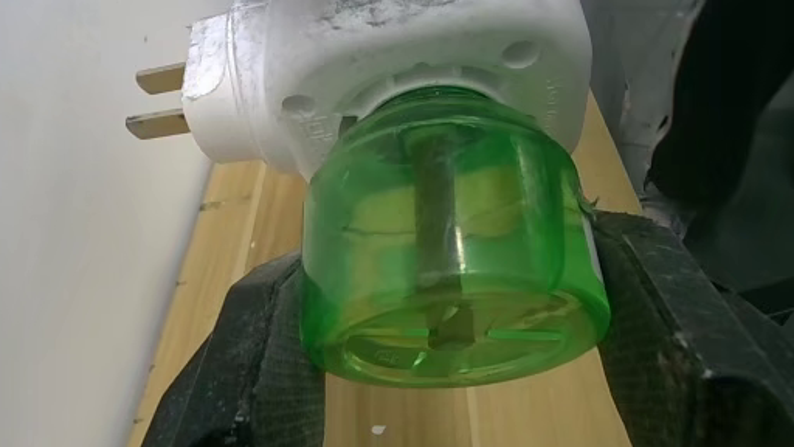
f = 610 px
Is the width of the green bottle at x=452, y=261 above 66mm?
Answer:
No.
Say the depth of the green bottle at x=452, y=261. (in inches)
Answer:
Roughly 2.8in from the viewpoint.
